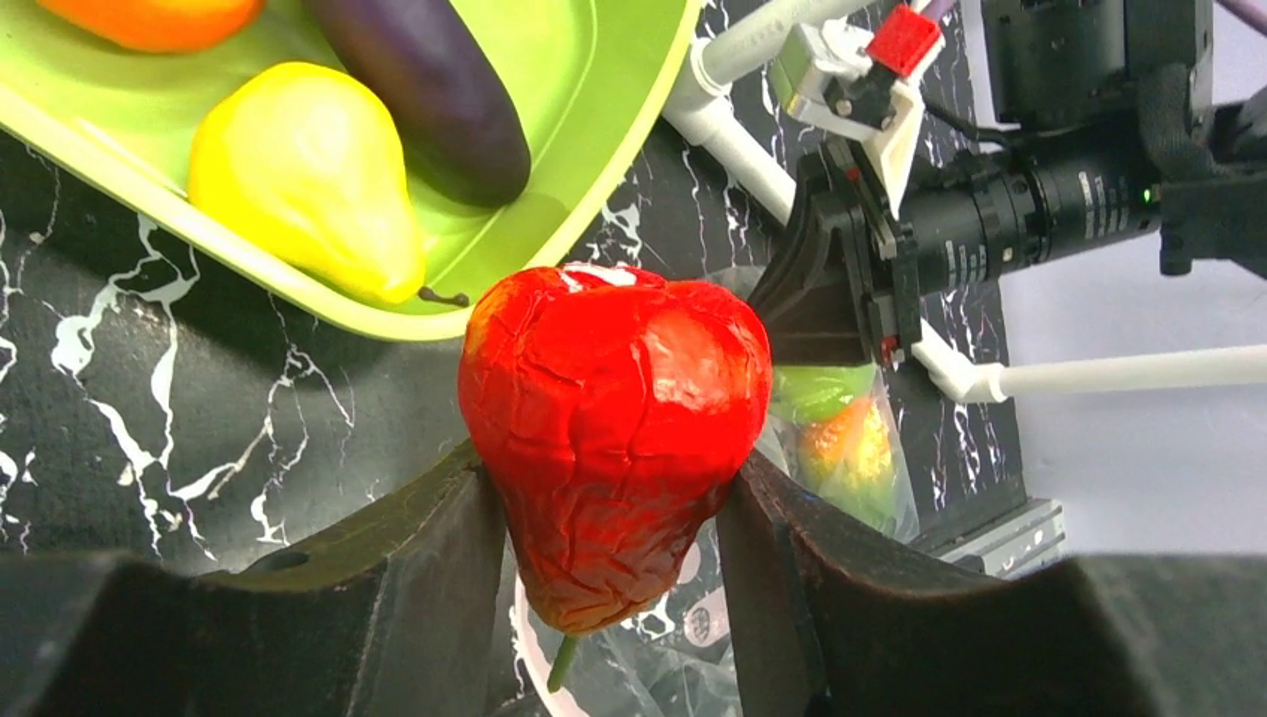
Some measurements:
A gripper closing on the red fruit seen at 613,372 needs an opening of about 2.1 inches.
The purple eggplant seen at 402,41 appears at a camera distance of 9.2 inches.
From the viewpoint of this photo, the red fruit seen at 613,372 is 4.0 inches away.
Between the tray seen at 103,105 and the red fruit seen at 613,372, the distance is 9.7 inches.
